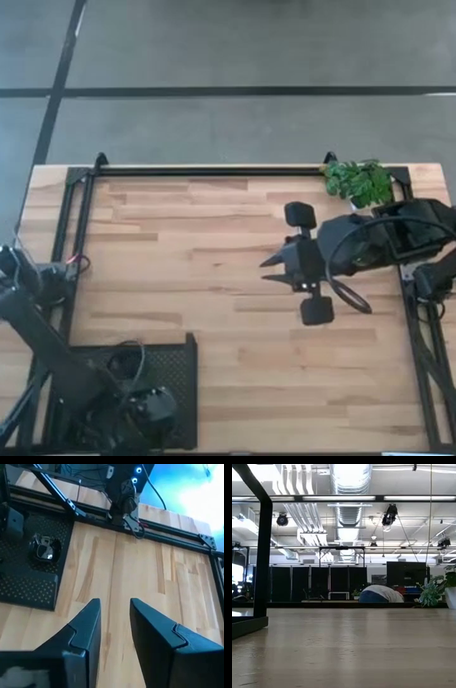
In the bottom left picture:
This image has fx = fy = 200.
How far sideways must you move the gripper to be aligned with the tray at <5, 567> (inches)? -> left 7.1
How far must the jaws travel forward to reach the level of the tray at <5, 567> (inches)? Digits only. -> 9.6
